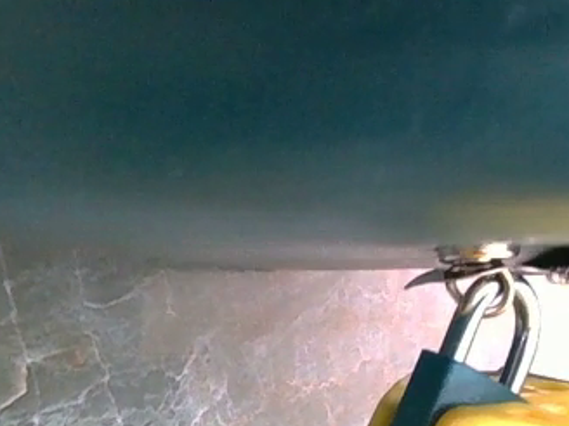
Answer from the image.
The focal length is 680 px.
Does the small dark blue padlock at 439,406 fall at a range of less than 0.05 m from the camera?
1. No 2. Yes

1

Quick one: point 455,416 or point 427,336, which is farther out from the camera?
1. point 427,336 2. point 455,416

1

Point 47,338: less than 0.063 m from camera?
1. No 2. Yes

1

